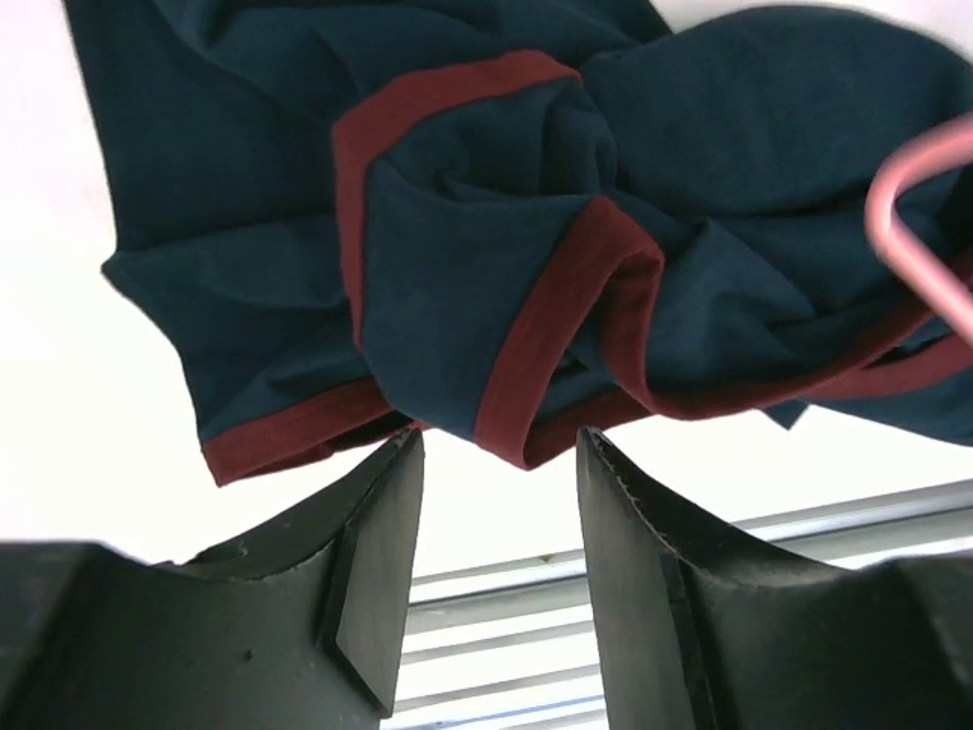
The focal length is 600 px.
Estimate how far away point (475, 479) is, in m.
0.275
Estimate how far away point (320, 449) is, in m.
0.238
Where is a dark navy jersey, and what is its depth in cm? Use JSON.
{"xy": [505, 224], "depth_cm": 13.8}
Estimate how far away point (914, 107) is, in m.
0.178
